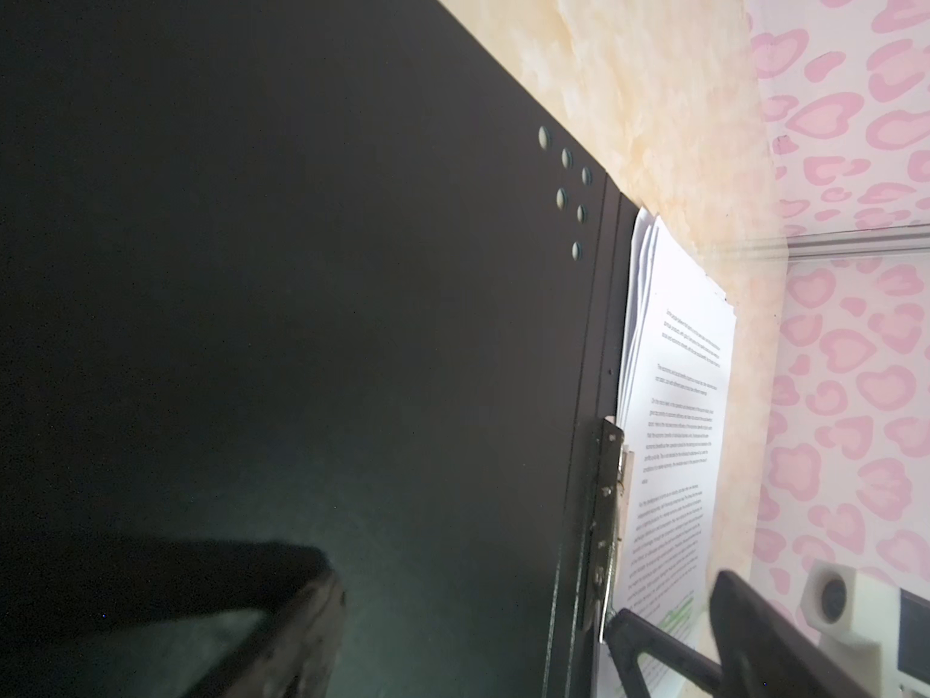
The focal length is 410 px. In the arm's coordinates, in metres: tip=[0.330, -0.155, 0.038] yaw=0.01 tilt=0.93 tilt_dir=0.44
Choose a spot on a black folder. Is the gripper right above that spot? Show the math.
Black folder: at (293, 297)
Spot straight below the gripper: (421, 540)
Offset right in the image: about -0.030 m
Offset up in the image: about 0.064 m
Image right, in the arm's axes = (cos(yaw), sin(yaw)) = (cos(0.01), sin(0.01)) = (1.000, 0.010)
Image up, in the arm's axes = (-sin(yaw), cos(yaw)) = (-0.010, 1.000)
Move = offset right * image right + offset up * image up = -0.030 * (1.000, 0.010) + 0.064 * (-0.010, 1.000) = (-0.031, 0.064) m
Target = tip + move = (0.330, -0.155) + (-0.031, 0.064) = (0.299, -0.091) m
Length of the move = sqrt((-0.031)^2 + 0.064^2) = 0.071 m
Lined up (within 0.02 m)? 0.071 >= 0.02, so no
